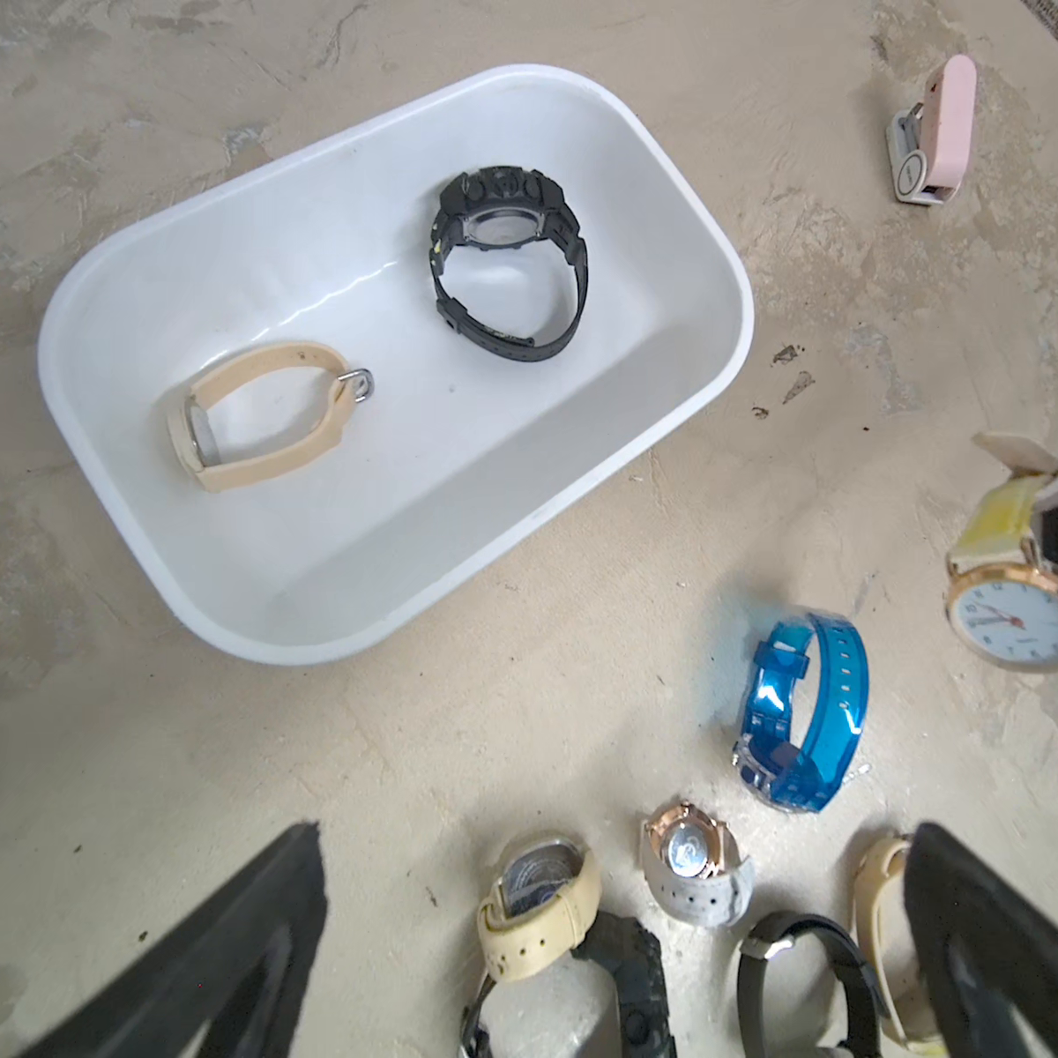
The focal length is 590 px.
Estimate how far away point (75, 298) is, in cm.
19.6
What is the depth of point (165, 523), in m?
0.20
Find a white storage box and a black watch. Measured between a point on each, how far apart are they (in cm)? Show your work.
White storage box: pixel (387, 512), depth ≈ 26.1 cm
Black watch: pixel (510, 265), depth ≈ 29.9 cm
Offset across the image ≈ 12.6 cm
Depth offset = 29.9 - 26.1 = 3.8 cm
Total distance = √(offset across the image² + depth offset²) = √(12.6² + 3.8²) = 13.2 cm
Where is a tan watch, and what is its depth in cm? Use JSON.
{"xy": [259, 417], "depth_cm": 25.9}
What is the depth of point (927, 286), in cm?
35.0
